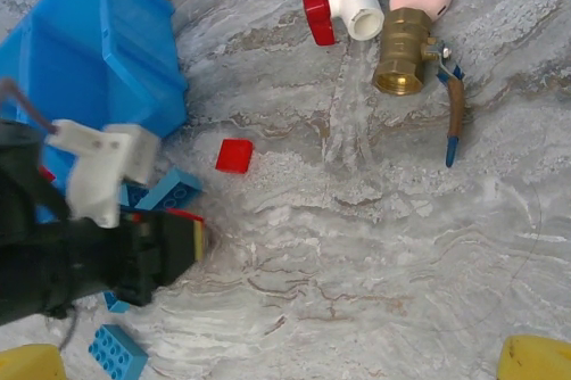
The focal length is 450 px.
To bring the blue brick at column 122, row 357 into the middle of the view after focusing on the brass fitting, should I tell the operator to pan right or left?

left

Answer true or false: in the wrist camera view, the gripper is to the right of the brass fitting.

false

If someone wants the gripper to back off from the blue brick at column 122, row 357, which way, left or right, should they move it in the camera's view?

right

